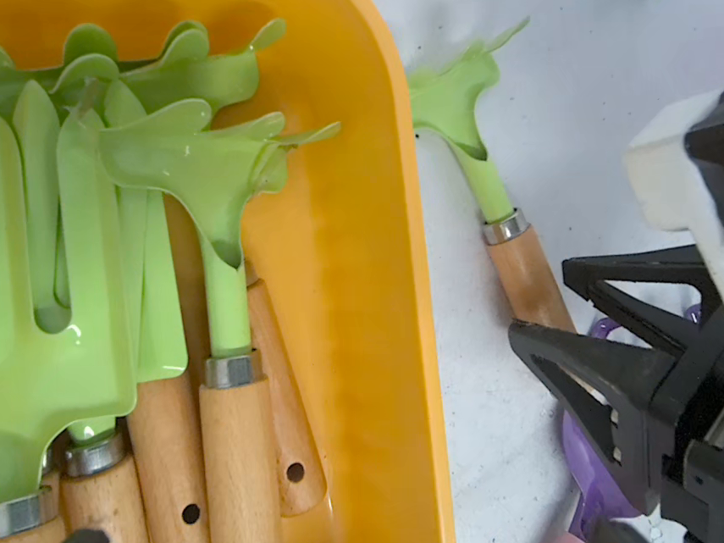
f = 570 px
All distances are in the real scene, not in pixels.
What's the as-the-crow-flies distance from the point at column 704, row 396 to the point at column 649, row 139? about 9.0 cm
What's the as-the-crow-flies distance from the point at column 442, row 62 to the point at column 256, row 235? about 11.4 cm
What's the as-the-crow-flies distance from the point at column 432, row 362 to the point at column 135, row 260? about 9.5 cm
What's the distance from my viewpoint to the point at column 432, row 362? about 17.9 cm
Which is further into the scene, the point at column 256, row 235 or the point at column 135, row 260? the point at column 256, row 235
Order the point at column 442, row 62 and the point at column 34, row 376 by distance to the camera: which is closest? the point at column 34, row 376
Compute the depth of the point at column 704, row 396 in camera coordinates. about 20.2 cm
Find the depth of the point at column 649, row 139. about 16.3 cm
